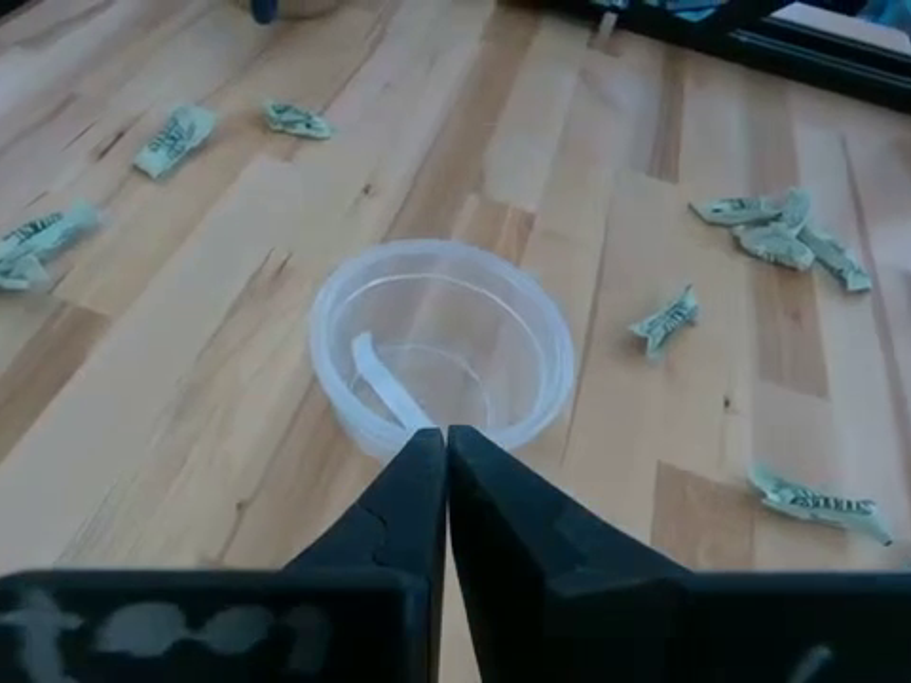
What's the left-right and up-down distance between where the gripper is pointing and the small pale green-and-white wrapper at (790, 496) in cm? -> Right: 16.7 cm, then down: 10.1 cm.
fingers to the translucent plastic cup at (439, 329) how far
(Unit: cm) -> 19.9 cm.
How far forward until the jaws are level with the small pale green-and-white wrapper at (790, 496) in cm? -> 13.9 cm.
